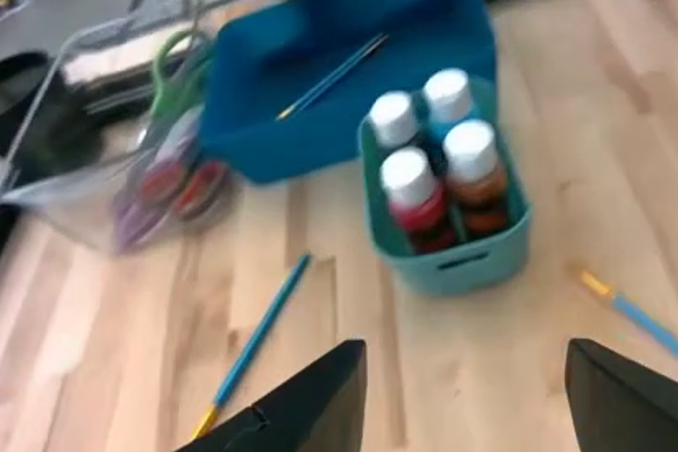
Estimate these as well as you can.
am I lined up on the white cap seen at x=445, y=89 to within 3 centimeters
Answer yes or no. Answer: no
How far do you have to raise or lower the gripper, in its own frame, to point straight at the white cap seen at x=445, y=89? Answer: 4.6 centimeters up
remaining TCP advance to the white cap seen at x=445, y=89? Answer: 24.9 centimeters
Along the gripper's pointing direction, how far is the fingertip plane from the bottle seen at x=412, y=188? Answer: 19.9 centimeters
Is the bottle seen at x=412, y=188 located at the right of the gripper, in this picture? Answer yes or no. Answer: no
